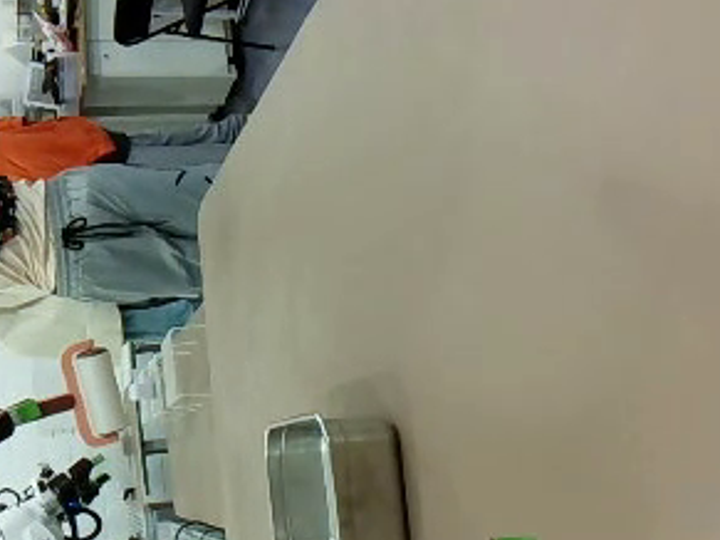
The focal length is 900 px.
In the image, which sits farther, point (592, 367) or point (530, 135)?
point (530, 135)

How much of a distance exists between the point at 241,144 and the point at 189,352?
143.1cm

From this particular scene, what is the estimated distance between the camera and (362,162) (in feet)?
2.205

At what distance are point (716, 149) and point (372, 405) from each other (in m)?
0.397

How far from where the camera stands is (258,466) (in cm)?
100.9

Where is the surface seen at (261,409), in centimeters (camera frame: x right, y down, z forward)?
(-10.8, 15.4, 98.0)

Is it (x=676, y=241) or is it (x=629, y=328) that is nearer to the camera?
(x=676, y=241)

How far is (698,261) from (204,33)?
174.53 inches

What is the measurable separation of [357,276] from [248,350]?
0.354m

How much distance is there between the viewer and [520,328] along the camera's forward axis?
1.553 feet

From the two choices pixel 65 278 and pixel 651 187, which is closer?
pixel 651 187

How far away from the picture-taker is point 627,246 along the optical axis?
1.271ft

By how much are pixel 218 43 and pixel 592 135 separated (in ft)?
14.372

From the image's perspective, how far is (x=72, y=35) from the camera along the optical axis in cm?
430.5

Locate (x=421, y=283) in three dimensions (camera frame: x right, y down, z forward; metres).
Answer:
(0.040, 0.009, 0.583)

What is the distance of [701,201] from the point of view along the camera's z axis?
34.1 centimetres

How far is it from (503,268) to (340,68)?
0.288 meters

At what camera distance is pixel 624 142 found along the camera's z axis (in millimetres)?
384

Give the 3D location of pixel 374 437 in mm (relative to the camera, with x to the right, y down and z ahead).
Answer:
(11, 115, 616)

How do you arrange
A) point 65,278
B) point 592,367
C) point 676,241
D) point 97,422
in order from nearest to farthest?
point 676,241 < point 592,367 < point 97,422 < point 65,278

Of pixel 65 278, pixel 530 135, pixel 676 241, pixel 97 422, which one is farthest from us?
pixel 65 278

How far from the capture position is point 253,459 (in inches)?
40.32

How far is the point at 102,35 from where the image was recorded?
175.20 inches
